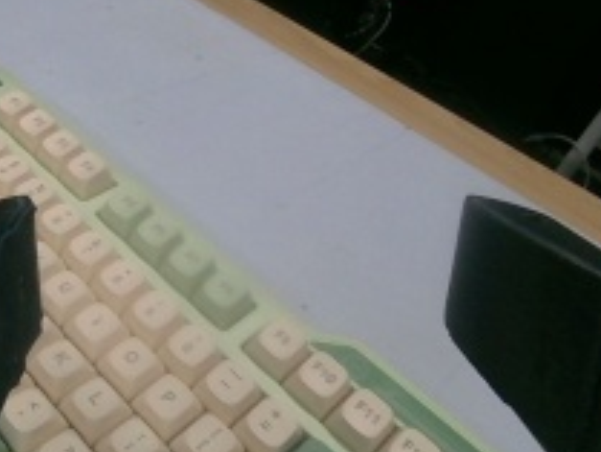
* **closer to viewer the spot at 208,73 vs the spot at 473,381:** the spot at 473,381
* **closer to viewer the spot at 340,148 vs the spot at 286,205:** the spot at 286,205
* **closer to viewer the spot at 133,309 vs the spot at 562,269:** the spot at 562,269
